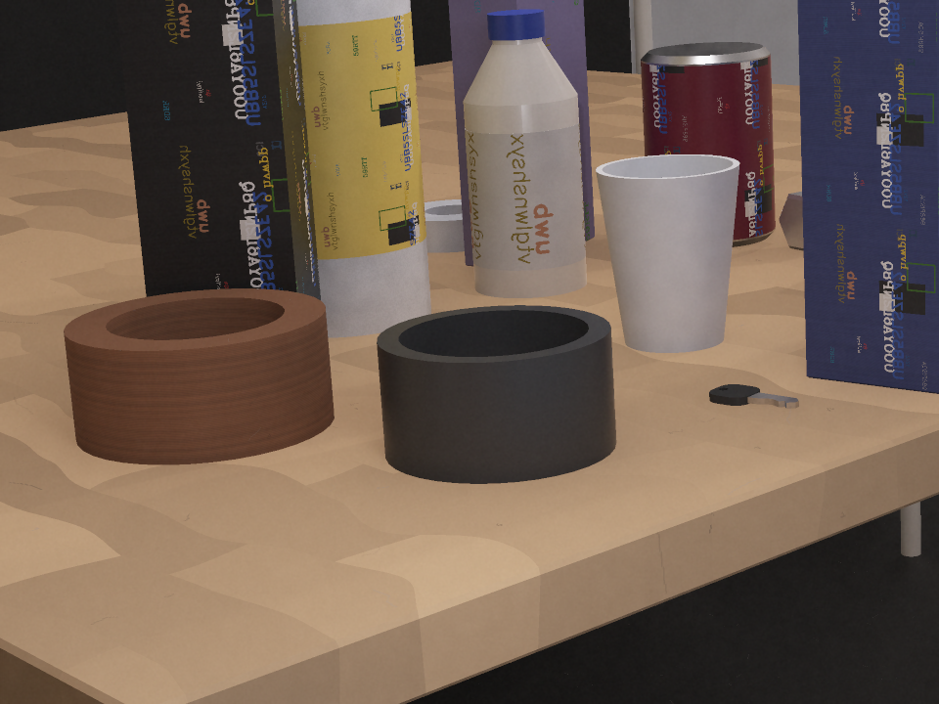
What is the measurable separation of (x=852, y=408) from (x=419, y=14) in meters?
3.42

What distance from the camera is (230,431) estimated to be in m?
0.86

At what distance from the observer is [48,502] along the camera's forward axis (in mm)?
820

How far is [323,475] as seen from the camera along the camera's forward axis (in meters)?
0.83

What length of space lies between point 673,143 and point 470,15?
137 mm

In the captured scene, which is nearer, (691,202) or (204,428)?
(204,428)

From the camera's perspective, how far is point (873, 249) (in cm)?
88.9

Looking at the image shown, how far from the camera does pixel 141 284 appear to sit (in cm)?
120.8

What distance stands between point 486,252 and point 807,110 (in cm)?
26.3

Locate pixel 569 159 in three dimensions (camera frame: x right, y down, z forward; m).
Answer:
(0.052, -0.101, 1.103)

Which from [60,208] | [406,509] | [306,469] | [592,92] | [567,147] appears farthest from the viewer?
[592,92]

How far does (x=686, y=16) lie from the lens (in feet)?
10.63

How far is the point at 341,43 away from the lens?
1.02 meters

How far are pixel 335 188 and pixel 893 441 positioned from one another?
1.082 feet

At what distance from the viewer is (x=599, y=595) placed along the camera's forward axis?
2.405ft

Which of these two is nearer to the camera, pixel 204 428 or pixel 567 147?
pixel 204 428

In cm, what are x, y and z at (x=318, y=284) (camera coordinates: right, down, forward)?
(-7.4, -3.3, 102.9)
